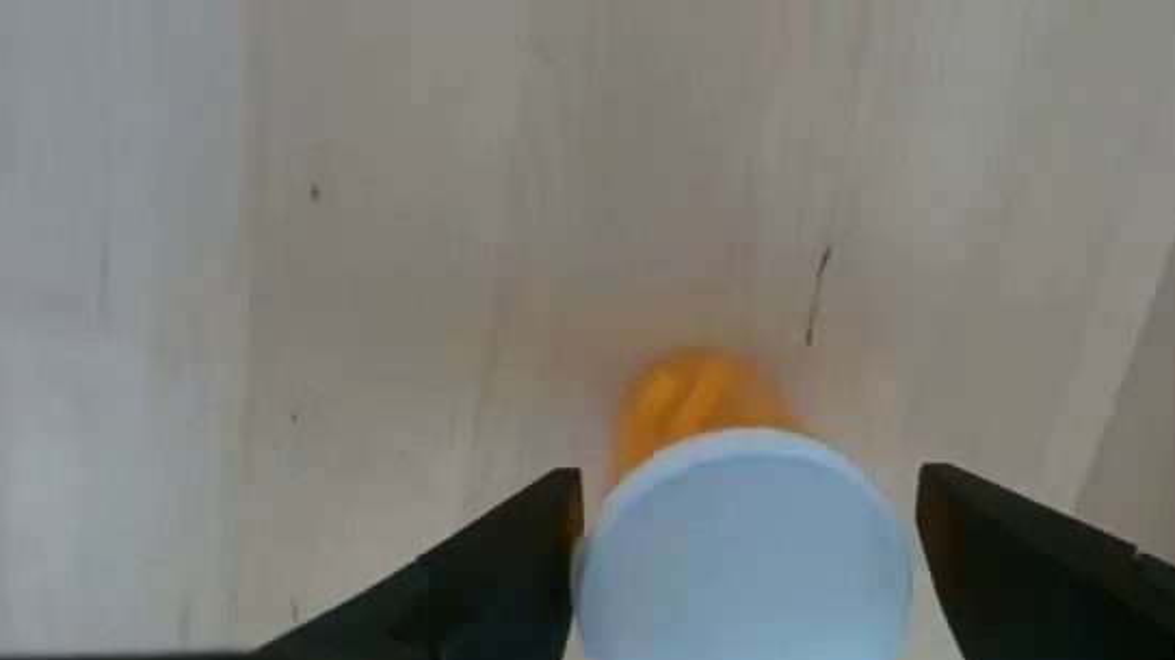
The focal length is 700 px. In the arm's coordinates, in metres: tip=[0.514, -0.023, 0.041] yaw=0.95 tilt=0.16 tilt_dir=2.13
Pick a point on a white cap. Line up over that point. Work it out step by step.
White cap: pixel (741, 585)
Going straight down, the gripper lands at: (754, 504)
Gap right in the image ≈ -0.005 m
Gap up in the image ≈ -0.001 m
Image right, in the arm's axes = (cos(yaw), sin(yaw)) = (cos(0.95), sin(0.95)) = (0.582, 0.813)
Image up, in the arm's axes = (-sin(yaw), cos(yaw)) = (-0.813, 0.582)
Move = gap right · image right + gap up · image up = -0.005 · (0.582, 0.813) + (-0.001) · (-0.813, 0.582) = (-0.002, -0.005) m
Target = tip + move = (0.514, -0.023) + (-0.002, -0.005) = (0.512, -0.028) m
Length of the move = √((-0.002)² + (-0.005)²) = 0.005 m
Lined up before moving (within 0.02 m)? 0.005 < 0.02, so yes
